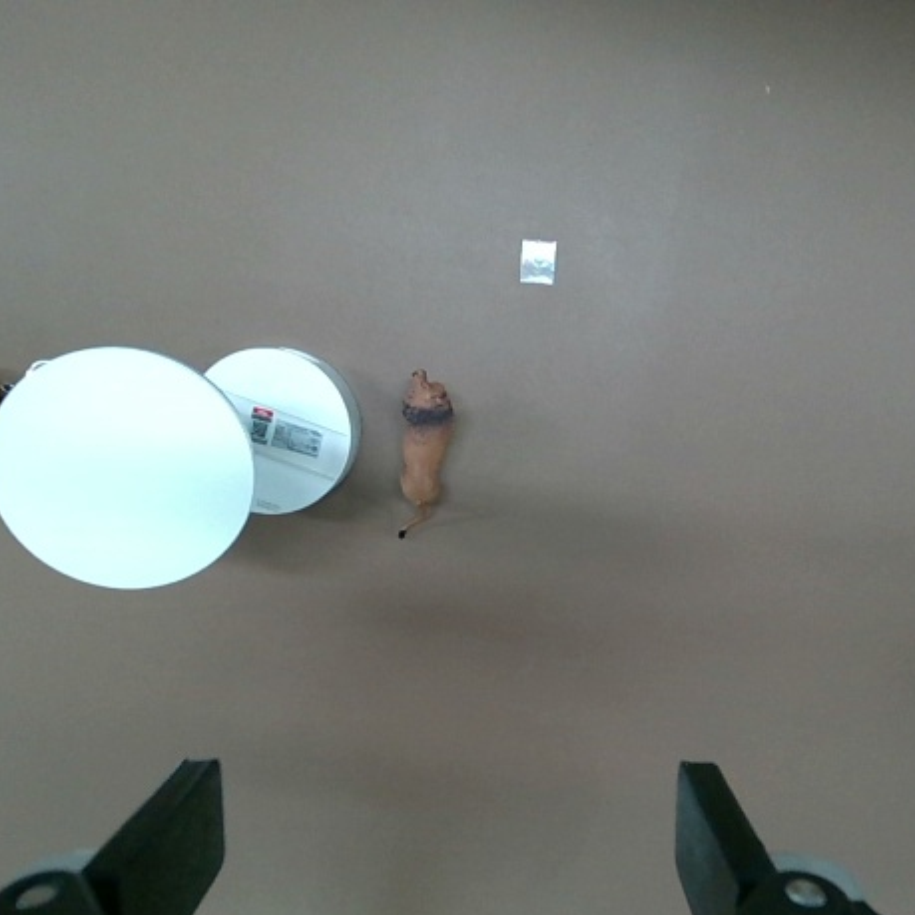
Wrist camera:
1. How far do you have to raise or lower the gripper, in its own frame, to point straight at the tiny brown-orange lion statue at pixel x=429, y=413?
Up 8.0 centimetres
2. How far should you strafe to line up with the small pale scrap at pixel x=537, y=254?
Right 3.5 centimetres
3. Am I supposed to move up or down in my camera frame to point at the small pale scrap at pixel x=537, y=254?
Up
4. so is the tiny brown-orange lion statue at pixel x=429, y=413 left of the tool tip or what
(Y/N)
Y
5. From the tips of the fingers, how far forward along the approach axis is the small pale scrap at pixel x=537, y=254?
40.2 centimetres
